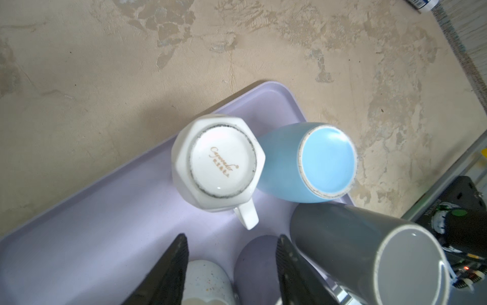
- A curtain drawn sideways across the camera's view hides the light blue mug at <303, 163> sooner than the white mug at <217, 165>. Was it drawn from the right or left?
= right
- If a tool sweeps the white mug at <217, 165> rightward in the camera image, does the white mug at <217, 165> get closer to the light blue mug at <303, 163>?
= yes
